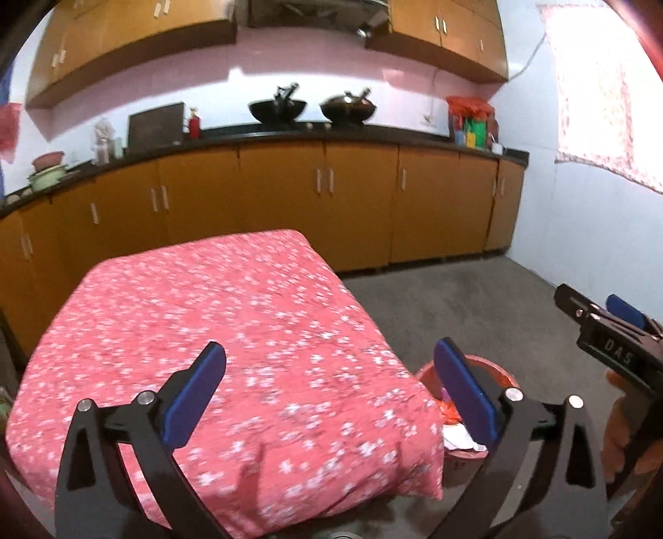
Looking at this photo, what's the depth of the surface at <420, 204>, in centimeters? No need to be exact. Reply in plain English.
Answer:
The camera's distance to the surface at <420, 204> comes out to 130 centimeters.
Between the surface at <420, 204> and the bin at <503, 375>, how far is it, in centimeters? No need to be exact. Reply in plain English.
Answer:
The distance of the bin at <503, 375> from the surface at <420, 204> is about 104 centimeters.
Is the bin at <503, 375> or is the surface at <348, 405> the farther one from the camera? Reply in plain English.
Answer:
Between the bin at <503, 375> and the surface at <348, 405>, the more distant from the lens is the bin at <503, 375>.
Distance of the surface at <167, 238> from the lens, in centimeters? No need to be exact. Reply in plain English.
Answer:
The depth of the surface at <167, 238> is 101 centimeters.
